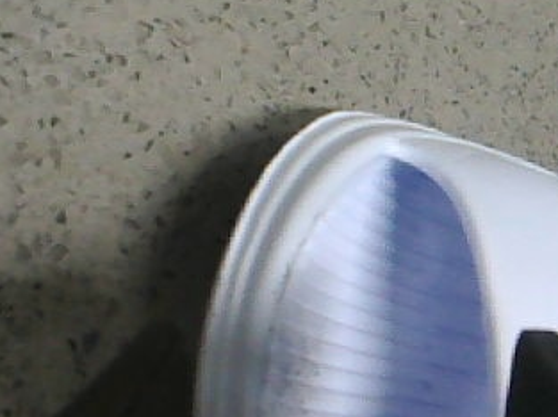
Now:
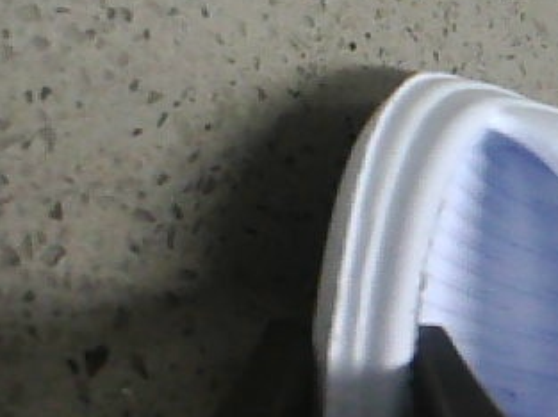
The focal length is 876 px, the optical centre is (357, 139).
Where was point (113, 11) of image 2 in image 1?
[110, 57]
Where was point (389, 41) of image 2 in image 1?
[345, 86]
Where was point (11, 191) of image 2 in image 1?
[26, 199]
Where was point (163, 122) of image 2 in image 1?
[149, 147]
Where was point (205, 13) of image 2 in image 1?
[187, 59]
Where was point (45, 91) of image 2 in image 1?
[54, 120]
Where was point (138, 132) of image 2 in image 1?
[128, 155]
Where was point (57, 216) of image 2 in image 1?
[62, 221]
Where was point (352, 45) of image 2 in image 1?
[312, 89]
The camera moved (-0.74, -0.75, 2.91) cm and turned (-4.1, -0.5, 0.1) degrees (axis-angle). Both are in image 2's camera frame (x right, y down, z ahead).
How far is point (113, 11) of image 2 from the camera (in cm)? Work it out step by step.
In image 1: (110, 57)
Lens distortion: small
With the camera's turn undone = (110, 57) rotated by (4.1, 0.5, -0.1) degrees = (116, -6)
Disparity in y = -6 - 11 = -17 px
Pixels from centre = -6 - 139 = -145 px
Depth = (focal length · move down - pixels from centre · move ahead) / disparity = (876 · (-0.75) - (-145) · 2.91) / (-17) = (-657 - (-421.95)) / (-17) = -235.05 / (-17) = 13.8 cm
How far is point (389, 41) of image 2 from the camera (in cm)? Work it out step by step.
In image 1: (345, 86)
Lens distortion: small
With the camera's turn undone = (345, 86) rotated by (4.1, 0.5, -0.1) degrees = (352, 23)
Disparity in x = 352 - 389 = -37 px
Pixels from centre = 352 - 357 = -5 px
Depth = (focal length · move right - pixels from centre · move ahead) / disparity = (876 · (-0.74) - (-5) · 2.91) / (-37) = (-648.24 - (-14.55)) / (-37) = -633.69 / (-37) = 17.1 cm
